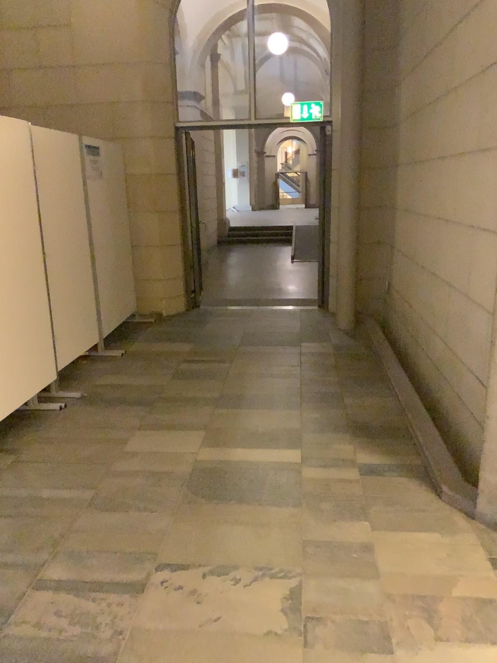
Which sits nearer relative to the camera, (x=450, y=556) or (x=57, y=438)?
(x=450, y=556)

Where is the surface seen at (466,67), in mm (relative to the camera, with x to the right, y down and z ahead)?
(1240, -1457, 3123)

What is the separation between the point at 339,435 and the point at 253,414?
24.3 inches

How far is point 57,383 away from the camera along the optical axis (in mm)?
4242

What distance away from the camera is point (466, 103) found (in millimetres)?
3156

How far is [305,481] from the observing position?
284 centimetres

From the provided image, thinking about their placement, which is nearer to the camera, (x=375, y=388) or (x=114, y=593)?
(x=114, y=593)

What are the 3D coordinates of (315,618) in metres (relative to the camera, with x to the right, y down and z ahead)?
(0.24, 1.04, 1.95)

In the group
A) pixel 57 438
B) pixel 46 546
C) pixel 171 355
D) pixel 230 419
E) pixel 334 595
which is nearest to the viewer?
pixel 334 595

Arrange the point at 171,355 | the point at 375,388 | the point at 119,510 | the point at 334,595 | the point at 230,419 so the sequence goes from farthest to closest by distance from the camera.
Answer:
1. the point at 171,355
2. the point at 375,388
3. the point at 230,419
4. the point at 119,510
5. the point at 334,595

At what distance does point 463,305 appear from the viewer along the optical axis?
3.22 meters

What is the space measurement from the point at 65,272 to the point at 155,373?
3.50ft

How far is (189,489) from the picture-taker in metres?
2.79

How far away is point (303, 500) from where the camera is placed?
268cm

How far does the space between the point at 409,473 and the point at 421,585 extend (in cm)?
85

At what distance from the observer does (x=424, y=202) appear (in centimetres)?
417

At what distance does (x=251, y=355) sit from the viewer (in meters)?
4.89

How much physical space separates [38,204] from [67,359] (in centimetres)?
126

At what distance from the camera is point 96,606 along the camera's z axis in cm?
202

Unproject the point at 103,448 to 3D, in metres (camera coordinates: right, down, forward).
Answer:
(-0.85, 0.73, 3.25)

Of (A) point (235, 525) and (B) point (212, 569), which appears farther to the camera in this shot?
(A) point (235, 525)

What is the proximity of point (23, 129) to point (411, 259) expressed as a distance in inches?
122

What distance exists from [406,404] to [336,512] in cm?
139
